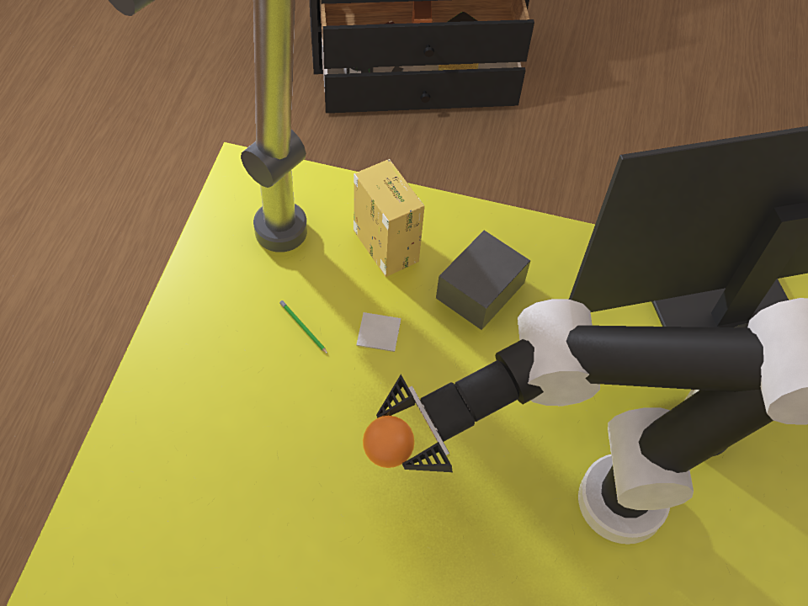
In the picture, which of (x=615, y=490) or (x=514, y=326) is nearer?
(x=615, y=490)

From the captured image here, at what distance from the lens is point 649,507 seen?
1.23m

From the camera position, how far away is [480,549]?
4.298ft

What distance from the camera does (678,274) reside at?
139.8 cm

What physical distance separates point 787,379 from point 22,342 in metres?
1.79

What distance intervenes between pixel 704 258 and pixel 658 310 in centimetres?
16.9

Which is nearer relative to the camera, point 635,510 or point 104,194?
point 635,510

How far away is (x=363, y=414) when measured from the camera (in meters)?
1.41

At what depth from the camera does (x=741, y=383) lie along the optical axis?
40.49 inches

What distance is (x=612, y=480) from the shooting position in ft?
4.17

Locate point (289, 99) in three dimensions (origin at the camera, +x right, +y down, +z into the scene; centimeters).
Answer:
(-15.6, -27.6, 129.6)

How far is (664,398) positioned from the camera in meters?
1.45

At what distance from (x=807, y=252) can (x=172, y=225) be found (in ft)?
5.09

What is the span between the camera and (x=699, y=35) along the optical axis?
2.90m

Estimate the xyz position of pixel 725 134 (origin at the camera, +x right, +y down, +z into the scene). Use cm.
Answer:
(90.3, -47.3, 268.0)

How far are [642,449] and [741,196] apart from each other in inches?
14.23

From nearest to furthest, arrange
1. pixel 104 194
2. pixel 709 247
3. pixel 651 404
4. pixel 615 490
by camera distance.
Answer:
1. pixel 615 490
2. pixel 709 247
3. pixel 651 404
4. pixel 104 194
